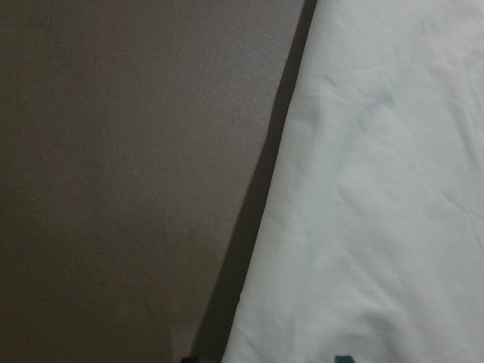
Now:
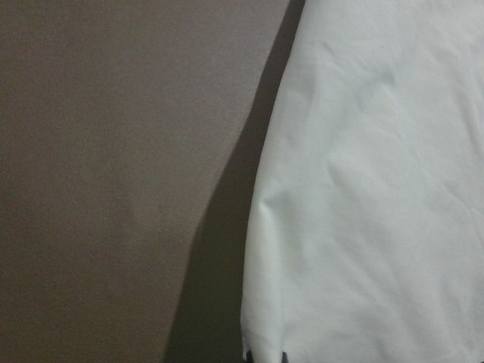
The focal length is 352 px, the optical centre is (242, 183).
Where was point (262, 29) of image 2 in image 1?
[272, 63]
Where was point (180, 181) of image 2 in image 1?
[206, 208]
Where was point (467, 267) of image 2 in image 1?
[467, 270]
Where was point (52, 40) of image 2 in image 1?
[92, 90]
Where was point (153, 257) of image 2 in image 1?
[186, 277]
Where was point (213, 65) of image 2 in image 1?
[230, 100]
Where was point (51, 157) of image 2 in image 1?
[96, 194]
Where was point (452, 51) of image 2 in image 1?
[446, 67]
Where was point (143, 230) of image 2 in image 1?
[176, 254]
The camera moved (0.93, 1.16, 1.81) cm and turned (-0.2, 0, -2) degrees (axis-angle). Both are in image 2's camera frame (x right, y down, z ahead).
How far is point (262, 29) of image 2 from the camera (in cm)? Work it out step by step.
In image 1: (272, 63)
Lens distortion: small
With the camera's turn undone = (272, 63) rotated by (0.2, 0, 2) degrees = (276, 63)
Parallax in y = 63 - 29 = 34 px
Pixels from centre = 63 - 183 = -120 px
Depth = (focal length * move down - pixels from centre * move ahead) / parallax = (352 * 1.16 - (-120) * 1.81) / 34 = (408.32 - (-217.2)) / 34 = 625.52 / 34 = 18.4 cm
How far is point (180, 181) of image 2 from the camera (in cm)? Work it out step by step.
In image 1: (206, 208)
Lens distortion: small
With the camera's turn undone = (206, 208) rotated by (0.2, 0, 2) degrees = (205, 205)
Parallax in x = 205 - 180 = 25 px
Pixels from centre = 205 - 242 = -37 px
Depth = (focal length * move right - pixels from centre * move ahead) / parallax = (352 * 0.93 - (-37) * 1.81) / 25 = (327.36 - (-66.97)) / 25 = 394.33 / 25 = 15.8 cm
